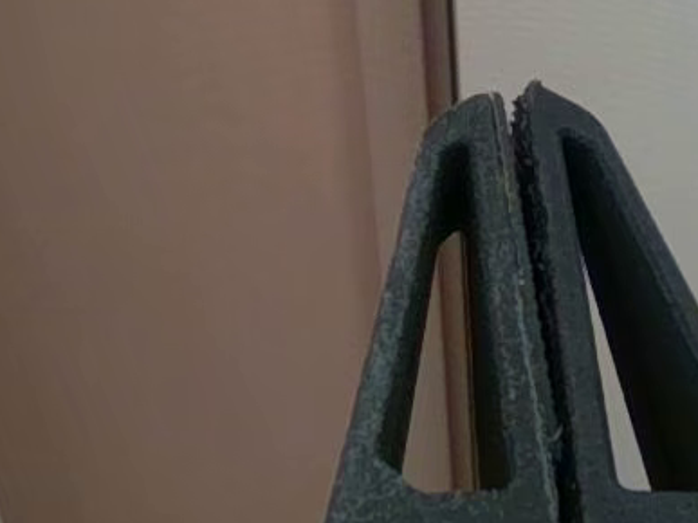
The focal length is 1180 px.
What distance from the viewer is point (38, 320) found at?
70.4 cm

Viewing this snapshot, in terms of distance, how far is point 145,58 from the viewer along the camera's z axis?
2.015 ft

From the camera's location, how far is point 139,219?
26.15 inches

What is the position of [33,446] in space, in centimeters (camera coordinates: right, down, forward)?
(-19.9, 11.5, 75.7)

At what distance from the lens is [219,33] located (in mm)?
603

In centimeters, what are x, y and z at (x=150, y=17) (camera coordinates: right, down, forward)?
(-10.2, -12.6, 60.2)

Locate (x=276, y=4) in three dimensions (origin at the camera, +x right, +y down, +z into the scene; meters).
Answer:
(-0.037, -0.131, 0.592)

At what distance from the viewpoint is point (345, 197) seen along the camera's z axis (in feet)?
2.122

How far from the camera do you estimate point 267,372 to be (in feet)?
2.342

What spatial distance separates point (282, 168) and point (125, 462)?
0.238m

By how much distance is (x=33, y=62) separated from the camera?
618 mm

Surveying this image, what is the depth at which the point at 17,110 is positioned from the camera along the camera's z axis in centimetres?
63.4

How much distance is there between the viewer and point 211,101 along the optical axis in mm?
624
